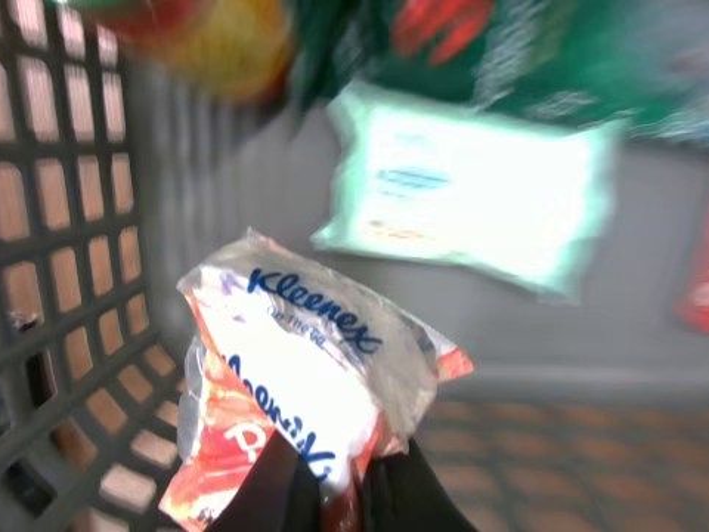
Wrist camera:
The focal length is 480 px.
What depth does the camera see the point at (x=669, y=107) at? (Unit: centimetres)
21.0 cm.
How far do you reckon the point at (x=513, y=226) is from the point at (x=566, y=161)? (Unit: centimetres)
They're about 3.8 cm apart.
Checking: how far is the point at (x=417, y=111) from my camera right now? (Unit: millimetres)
The camera is 222 mm from the point at (x=417, y=111).
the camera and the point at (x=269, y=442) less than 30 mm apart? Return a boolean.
false
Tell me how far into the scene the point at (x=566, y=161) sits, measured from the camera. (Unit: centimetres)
The depth is 22.4 cm.
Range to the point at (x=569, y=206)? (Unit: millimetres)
The depth is 230 mm.
